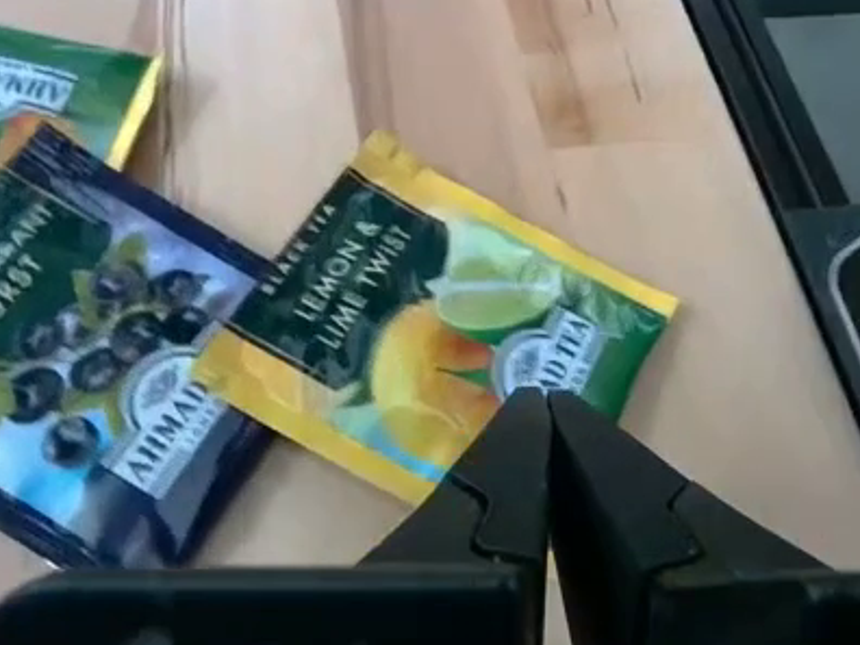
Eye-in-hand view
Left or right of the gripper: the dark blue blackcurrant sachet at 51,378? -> My answer: left.
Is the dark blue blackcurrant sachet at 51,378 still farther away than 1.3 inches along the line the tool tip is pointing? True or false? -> false
